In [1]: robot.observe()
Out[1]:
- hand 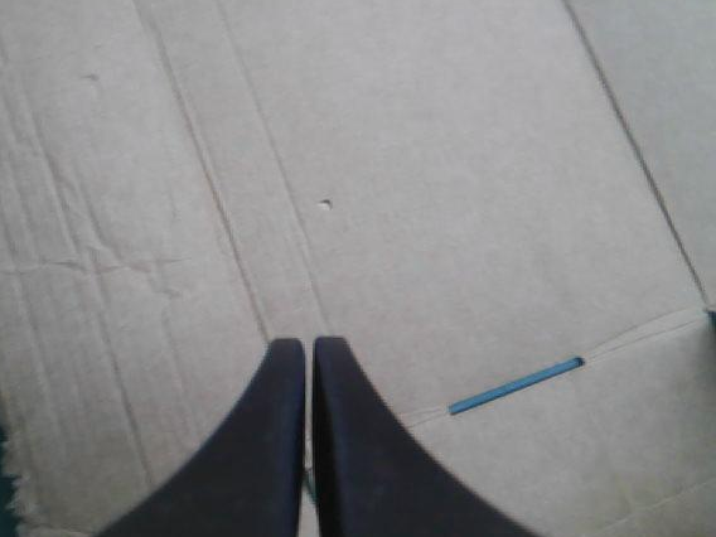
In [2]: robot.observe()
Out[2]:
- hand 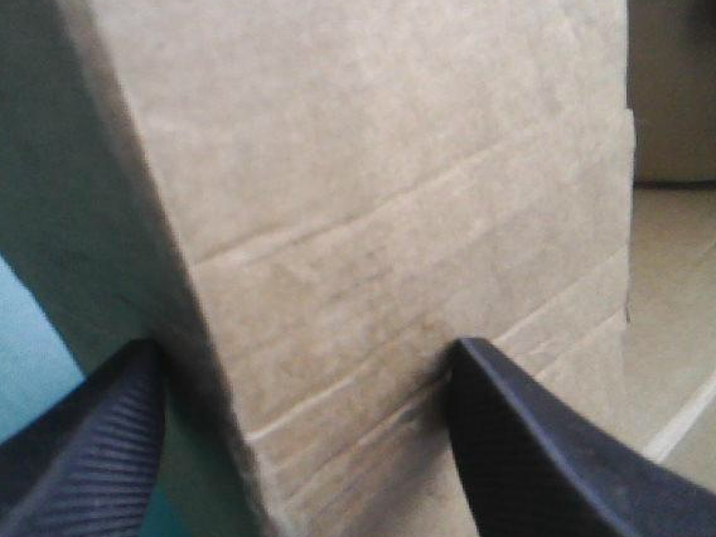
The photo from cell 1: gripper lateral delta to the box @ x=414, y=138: right 0.046 m
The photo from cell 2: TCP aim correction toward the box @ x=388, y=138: right 0.011 m, up 0.049 m
